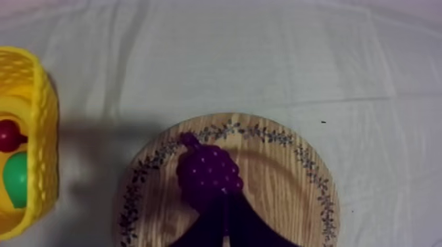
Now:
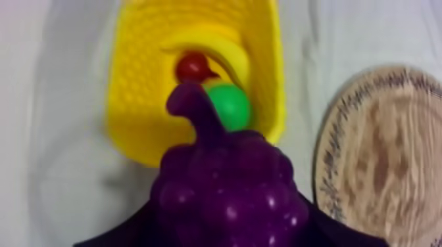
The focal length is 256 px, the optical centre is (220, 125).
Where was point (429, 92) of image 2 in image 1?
[266, 139]
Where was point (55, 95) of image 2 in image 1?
out of view
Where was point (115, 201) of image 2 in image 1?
out of view
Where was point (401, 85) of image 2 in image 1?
[223, 137]
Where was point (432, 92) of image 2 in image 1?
[271, 139]
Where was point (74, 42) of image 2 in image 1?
out of view
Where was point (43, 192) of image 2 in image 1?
out of view
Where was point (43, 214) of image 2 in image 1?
out of view
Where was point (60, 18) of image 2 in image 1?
out of view
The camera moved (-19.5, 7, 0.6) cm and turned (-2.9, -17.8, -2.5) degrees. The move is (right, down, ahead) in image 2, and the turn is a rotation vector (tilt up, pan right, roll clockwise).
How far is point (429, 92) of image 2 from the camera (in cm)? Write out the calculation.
In image 1: (266, 139)
Lens distortion: too large to triangulate
Depth ~ 35.4 cm
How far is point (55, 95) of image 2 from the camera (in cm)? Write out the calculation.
In image 1: out of view, so can't triangulate
Depth ~ 41.6 cm
